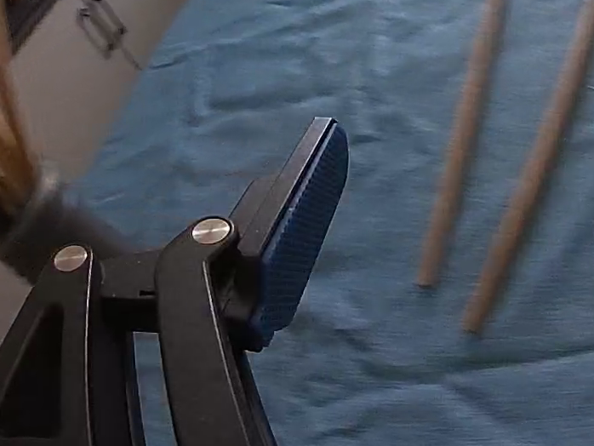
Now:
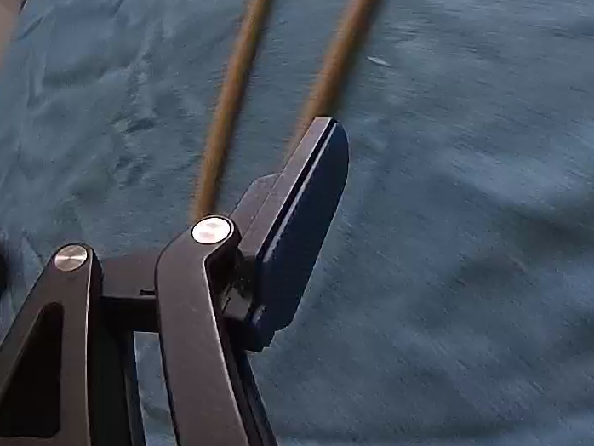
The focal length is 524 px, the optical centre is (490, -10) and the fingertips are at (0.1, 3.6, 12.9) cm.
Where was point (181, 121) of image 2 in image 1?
[411, 135]
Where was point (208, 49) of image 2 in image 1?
[432, 83]
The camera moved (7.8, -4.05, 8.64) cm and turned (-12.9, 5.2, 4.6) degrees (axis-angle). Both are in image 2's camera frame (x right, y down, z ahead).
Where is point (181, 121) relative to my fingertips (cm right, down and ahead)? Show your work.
In image 1: (411, 135)
Lens distortion: too large to triangulate
Estimated depth ≈ 21.0 cm
Right of the camera ≈ -14.5 cm
Down from the camera ≈ 6.2 cm
Offset = (right, down, depth) − fingertips = (-14.5, 6.2, 21.0) − (0.1, 3.6, 12.9) = (-14.6, 2.6, 8.1) cm
If I closed now, would that point be between the fingertips? no
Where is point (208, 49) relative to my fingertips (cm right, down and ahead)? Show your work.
In image 1: (432, 83)
Lens distortion: too large to triangulate
Estimated depth ≈ 23.3 cm
Right of the camera ≈ -14.1 cm
Down from the camera ≈ 3.0 cm
Offset = (right, down, depth) − fingertips = (-14.1, 3.0, 23.3) − (0.1, 3.6, 12.9) = (-14.2, -0.6, 10.4) cm
If I closed now, would that point be between the fingertips? no
